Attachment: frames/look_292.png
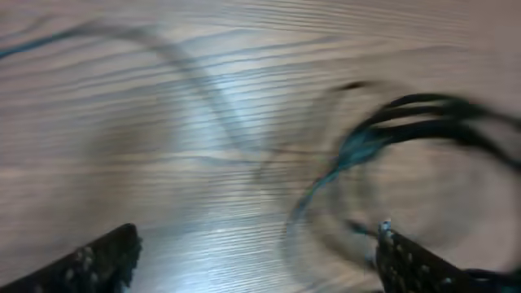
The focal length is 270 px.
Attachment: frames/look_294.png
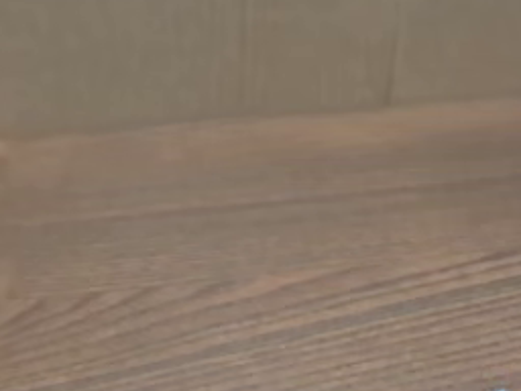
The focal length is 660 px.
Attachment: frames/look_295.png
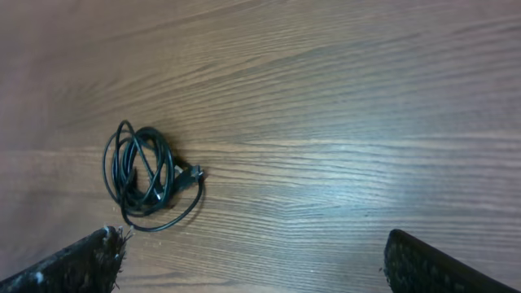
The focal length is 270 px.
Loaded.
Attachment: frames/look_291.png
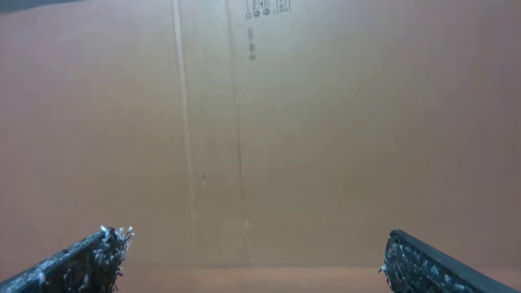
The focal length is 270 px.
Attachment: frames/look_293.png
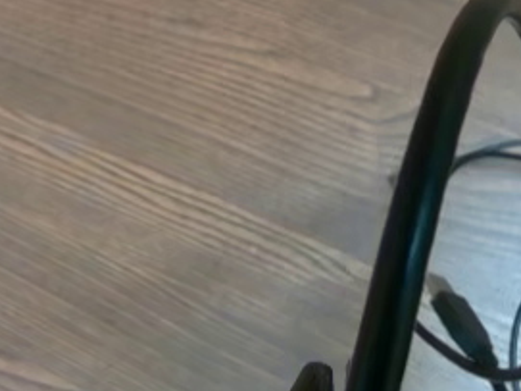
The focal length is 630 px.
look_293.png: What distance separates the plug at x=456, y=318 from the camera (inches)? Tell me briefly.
It's about 16.2 inches away.
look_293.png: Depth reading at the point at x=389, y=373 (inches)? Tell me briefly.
Maybe 2.7 inches.
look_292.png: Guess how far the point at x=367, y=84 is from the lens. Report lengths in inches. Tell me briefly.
Close to 12.3 inches.
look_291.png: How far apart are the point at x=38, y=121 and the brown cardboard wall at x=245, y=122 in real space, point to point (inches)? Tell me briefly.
About 24.3 inches, straight-line.
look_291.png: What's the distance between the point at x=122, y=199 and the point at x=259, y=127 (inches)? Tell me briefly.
Somewhere around 16.9 inches.
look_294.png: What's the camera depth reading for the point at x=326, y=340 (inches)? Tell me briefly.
The depth is 14.4 inches.
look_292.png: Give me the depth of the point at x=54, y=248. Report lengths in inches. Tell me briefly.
Approximately 9.1 inches.
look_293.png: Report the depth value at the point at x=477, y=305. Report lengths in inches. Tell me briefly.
The camera is 16.4 inches from the point at x=477, y=305.
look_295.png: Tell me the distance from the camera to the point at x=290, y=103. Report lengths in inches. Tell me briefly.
12.8 inches, roughly.
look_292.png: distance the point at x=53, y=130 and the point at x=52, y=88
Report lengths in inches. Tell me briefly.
It comes to 1.4 inches.
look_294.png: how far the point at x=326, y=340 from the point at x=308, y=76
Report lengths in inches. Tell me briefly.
Approximately 13.3 inches.
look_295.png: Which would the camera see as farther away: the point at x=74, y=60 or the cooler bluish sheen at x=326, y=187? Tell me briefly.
My answer is the point at x=74, y=60.
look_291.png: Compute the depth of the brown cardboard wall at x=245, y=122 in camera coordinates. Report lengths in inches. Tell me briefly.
25.6 inches, roughly.
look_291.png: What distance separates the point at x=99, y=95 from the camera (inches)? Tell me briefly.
I'd estimate 28.4 inches.
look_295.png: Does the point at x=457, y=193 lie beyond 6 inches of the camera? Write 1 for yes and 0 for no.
1
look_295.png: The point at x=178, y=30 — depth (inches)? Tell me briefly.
16.8 inches from the camera.
